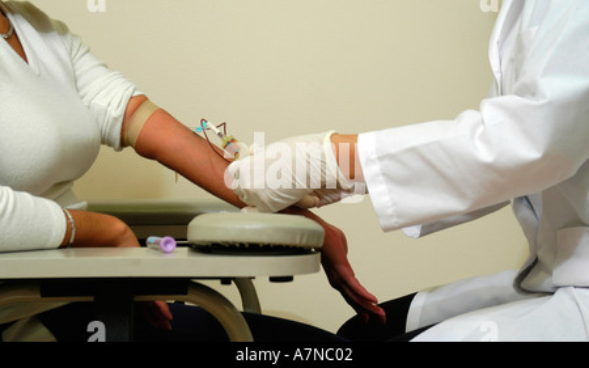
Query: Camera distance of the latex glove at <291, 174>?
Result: 111.8 centimeters
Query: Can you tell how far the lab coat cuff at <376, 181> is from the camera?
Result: 104.8 centimeters
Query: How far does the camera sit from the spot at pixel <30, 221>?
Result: 102.2 centimeters
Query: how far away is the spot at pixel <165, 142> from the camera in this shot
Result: 137.2 centimeters
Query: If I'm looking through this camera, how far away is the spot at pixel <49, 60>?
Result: 129.0 centimeters
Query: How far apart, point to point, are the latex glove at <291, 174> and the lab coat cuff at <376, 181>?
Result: 12.0 centimeters
